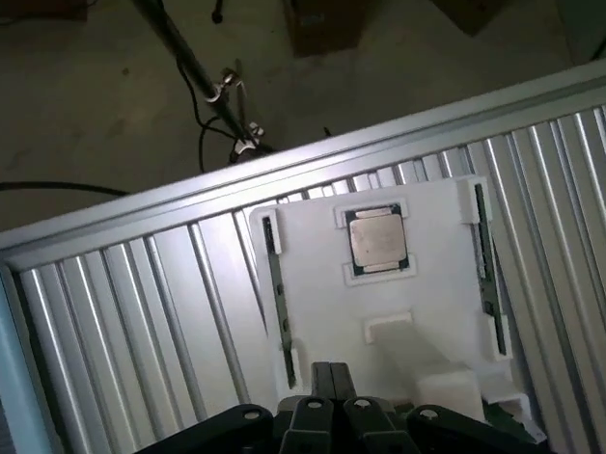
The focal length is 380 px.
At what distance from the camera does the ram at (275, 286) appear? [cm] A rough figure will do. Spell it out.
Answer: Thirty centimetres
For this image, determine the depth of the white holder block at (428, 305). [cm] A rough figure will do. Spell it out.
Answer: Thirty-two centimetres
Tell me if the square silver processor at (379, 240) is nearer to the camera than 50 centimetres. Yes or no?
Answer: Yes
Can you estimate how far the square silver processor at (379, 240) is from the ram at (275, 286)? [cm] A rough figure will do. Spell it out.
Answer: Nine centimetres
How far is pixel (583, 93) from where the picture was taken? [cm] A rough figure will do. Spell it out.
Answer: Thirty-three centimetres
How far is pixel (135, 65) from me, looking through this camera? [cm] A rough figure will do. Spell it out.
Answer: One hundred twenty-one centimetres
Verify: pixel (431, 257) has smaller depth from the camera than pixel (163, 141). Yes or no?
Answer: Yes
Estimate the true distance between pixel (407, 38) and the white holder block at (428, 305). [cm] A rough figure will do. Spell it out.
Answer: One hundred thirteen centimetres
